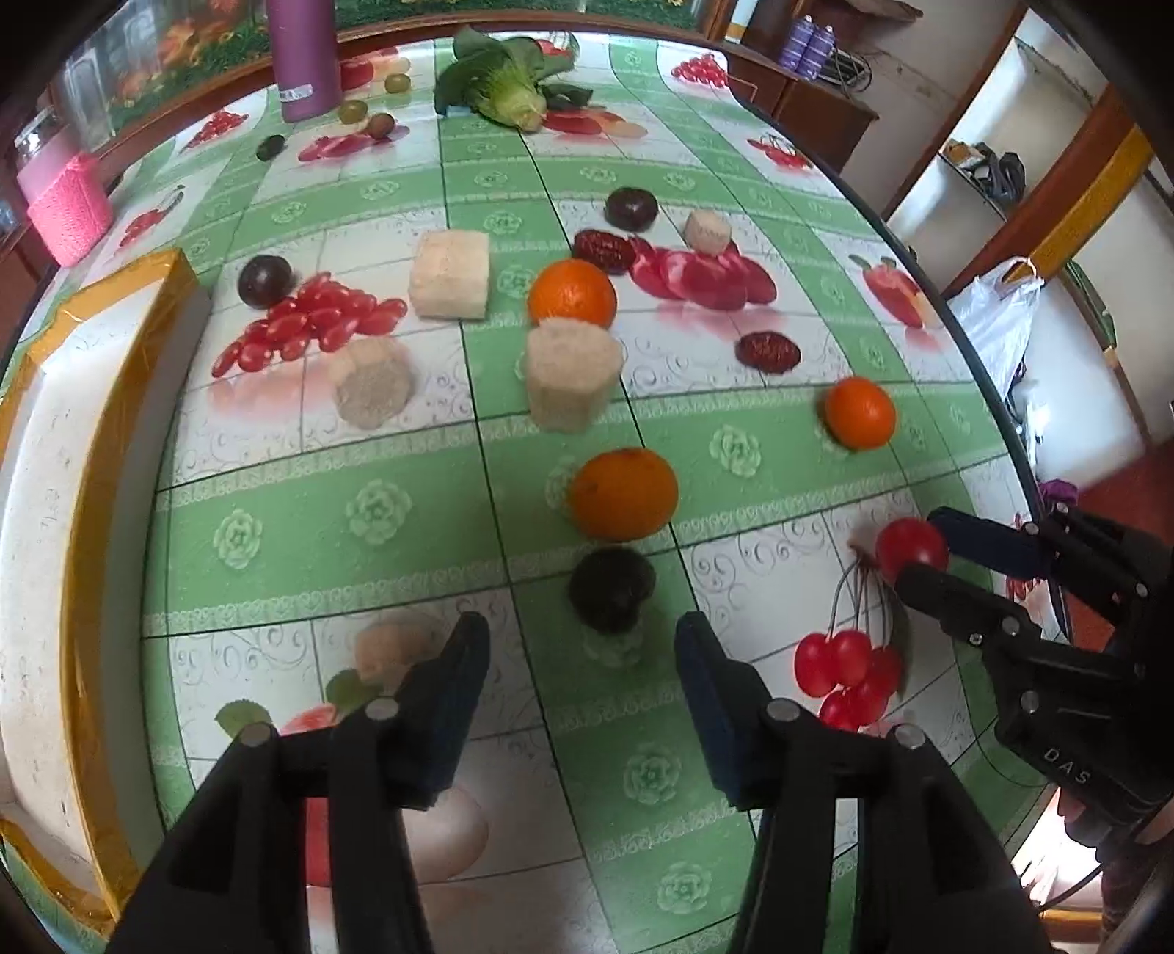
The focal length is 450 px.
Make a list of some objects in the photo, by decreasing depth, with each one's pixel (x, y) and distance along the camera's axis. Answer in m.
1. beige food chunk: [706, 232], 0.200 m
2. dark purple round fruit: [629, 209], 0.196 m
3. small orange fruit: [858, 412], 0.162 m
4. small orange fruit: [577, 289], 0.148 m
5. dark purple round fruit: [264, 280], 0.147 m
6. beige food chunk: [449, 278], 0.145 m
7. beige food chunk: [572, 368], 0.134 m
8. small orange fruit: [622, 494], 0.130 m

